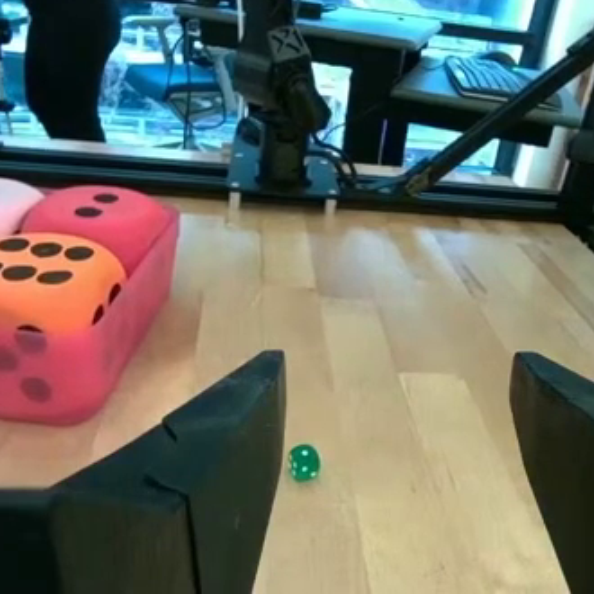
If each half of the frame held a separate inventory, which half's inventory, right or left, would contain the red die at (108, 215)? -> left
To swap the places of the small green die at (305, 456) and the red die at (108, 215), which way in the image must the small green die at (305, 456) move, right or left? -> left
